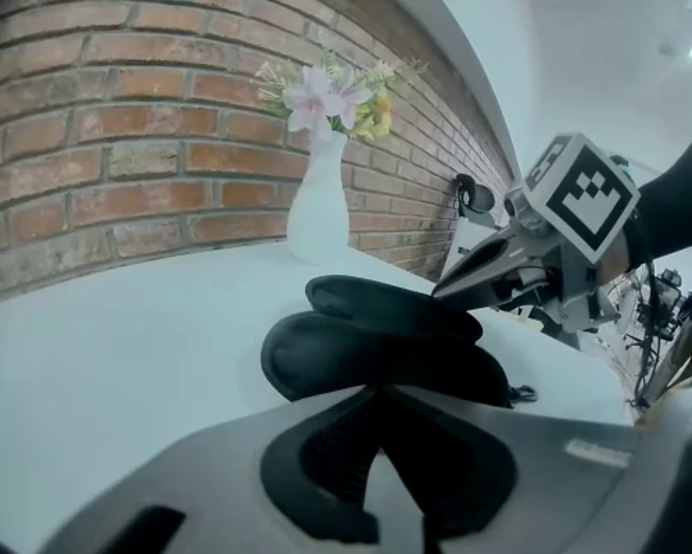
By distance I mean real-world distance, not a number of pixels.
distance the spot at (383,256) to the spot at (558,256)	61.5 cm
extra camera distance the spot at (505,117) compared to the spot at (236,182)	40.3 cm
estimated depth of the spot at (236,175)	33.7 cm
